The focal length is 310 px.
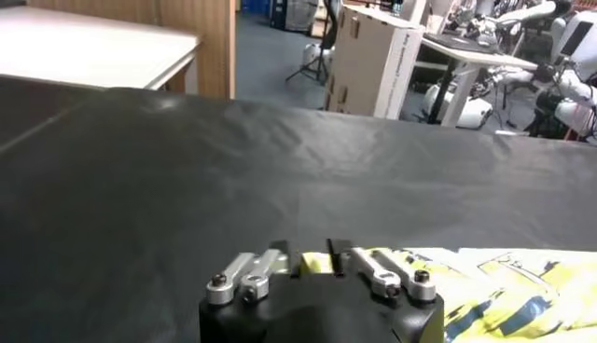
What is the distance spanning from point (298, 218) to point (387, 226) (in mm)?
92

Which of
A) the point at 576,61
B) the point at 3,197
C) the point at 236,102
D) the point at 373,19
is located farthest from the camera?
the point at 576,61

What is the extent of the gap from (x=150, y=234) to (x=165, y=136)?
17.7 centimetres

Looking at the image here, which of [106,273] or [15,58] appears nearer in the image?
[106,273]

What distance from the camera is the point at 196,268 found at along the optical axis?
0.243 m

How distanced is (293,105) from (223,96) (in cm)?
178.7

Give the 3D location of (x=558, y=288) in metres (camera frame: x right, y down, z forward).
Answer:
(0.192, 0.086, 0.225)

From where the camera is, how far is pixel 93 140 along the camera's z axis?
0.376 m

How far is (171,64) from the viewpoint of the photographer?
0.737 meters

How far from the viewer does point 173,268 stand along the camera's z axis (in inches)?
9.47

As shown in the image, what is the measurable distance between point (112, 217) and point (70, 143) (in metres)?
0.156

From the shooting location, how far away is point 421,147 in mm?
474

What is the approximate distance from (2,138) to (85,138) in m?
0.085

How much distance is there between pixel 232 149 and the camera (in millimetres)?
398

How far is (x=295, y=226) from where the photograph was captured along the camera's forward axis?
29.5 cm

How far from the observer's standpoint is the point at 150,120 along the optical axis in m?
0.434

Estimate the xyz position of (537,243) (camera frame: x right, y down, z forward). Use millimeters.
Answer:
(253, 75, 321)

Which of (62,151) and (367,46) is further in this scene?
(367,46)

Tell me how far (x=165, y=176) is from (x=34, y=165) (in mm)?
135

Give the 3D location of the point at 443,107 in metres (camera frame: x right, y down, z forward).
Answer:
(1.301, -0.586, 2.744)

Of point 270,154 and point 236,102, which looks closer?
point 270,154

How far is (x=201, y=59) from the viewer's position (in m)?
1.050

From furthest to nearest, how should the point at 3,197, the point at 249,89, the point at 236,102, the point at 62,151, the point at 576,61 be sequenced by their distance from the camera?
the point at 249,89 > the point at 576,61 > the point at 236,102 > the point at 62,151 > the point at 3,197
